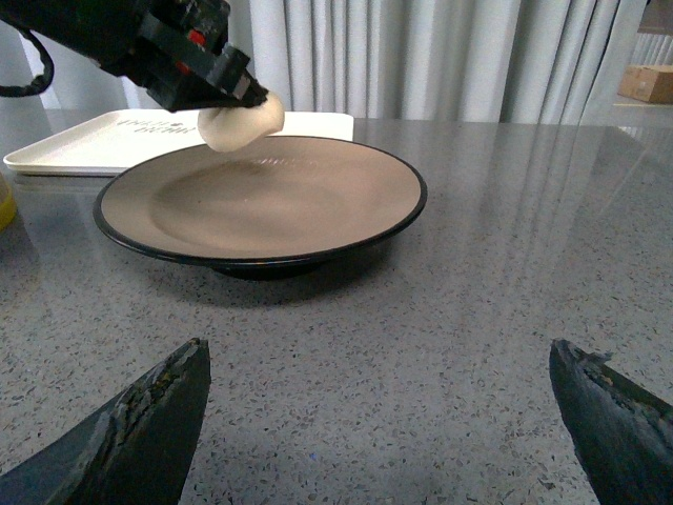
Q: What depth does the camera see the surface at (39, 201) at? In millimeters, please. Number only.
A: 393
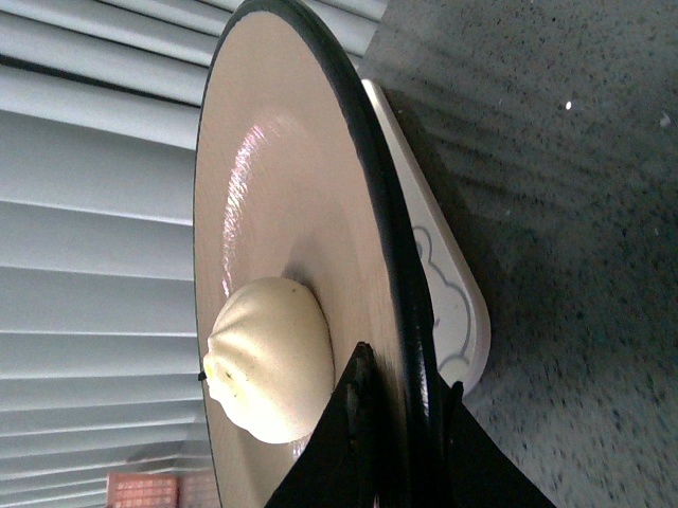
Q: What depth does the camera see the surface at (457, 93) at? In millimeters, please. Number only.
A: 248
